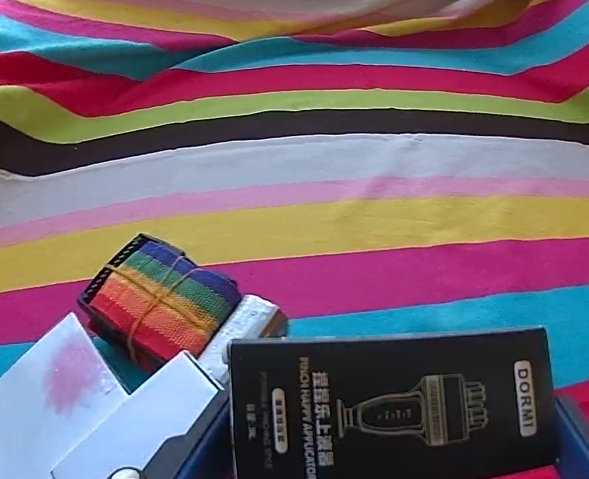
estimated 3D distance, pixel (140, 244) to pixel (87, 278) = 0.056 m
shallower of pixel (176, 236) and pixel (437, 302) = Pixel (437, 302)
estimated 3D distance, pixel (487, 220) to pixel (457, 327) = 0.093 m
